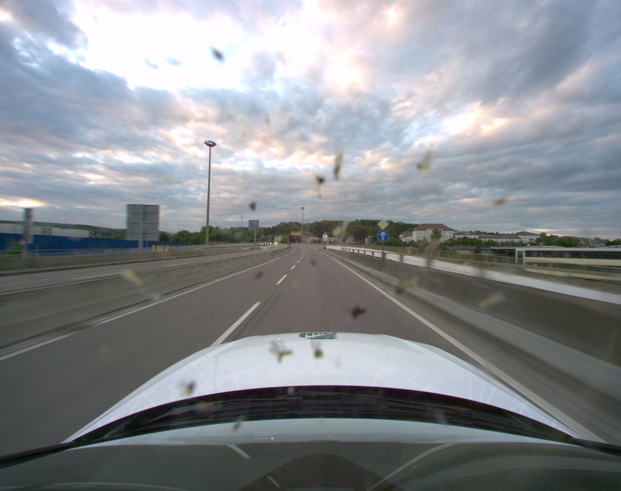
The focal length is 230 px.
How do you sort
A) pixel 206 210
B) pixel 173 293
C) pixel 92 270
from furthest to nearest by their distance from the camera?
1. pixel 206 210
2. pixel 92 270
3. pixel 173 293

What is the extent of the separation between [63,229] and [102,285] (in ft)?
292

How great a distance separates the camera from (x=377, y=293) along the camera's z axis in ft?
23.9

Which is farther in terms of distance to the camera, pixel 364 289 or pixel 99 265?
pixel 99 265

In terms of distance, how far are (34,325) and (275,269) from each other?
1153 centimetres

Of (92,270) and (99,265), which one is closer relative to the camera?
(92,270)

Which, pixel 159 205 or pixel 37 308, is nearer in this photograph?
pixel 37 308

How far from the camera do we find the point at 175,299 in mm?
6921

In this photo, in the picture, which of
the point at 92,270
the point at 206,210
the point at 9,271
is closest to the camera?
the point at 9,271

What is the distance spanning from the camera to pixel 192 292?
8033 millimetres

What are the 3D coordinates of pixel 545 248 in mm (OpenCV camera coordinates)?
(60400, 1080, 60719)

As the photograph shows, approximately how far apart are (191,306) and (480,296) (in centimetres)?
678

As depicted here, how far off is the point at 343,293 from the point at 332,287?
1147 millimetres

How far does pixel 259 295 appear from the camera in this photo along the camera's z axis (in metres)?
7.26

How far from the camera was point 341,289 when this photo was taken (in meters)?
8.03

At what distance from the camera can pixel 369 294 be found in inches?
283

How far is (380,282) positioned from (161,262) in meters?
19.3

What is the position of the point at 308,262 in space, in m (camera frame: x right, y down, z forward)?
(-0.57, 1.65, 21.46)

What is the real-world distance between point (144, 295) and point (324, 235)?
5238cm

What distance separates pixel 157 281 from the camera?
827 centimetres

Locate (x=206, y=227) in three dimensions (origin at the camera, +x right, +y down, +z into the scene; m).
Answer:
(-31.43, -4.67, 67.40)

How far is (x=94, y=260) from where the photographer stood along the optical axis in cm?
1580

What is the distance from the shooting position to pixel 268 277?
11.6 m
